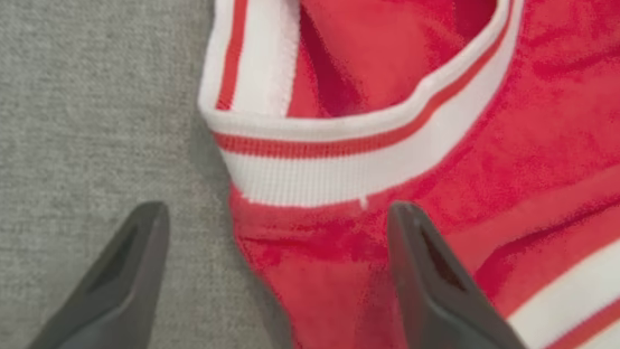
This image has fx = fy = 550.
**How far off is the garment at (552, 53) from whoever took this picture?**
5.9 in

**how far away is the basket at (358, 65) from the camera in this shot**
Basket not found

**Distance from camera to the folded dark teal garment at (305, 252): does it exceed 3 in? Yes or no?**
Not in this picture

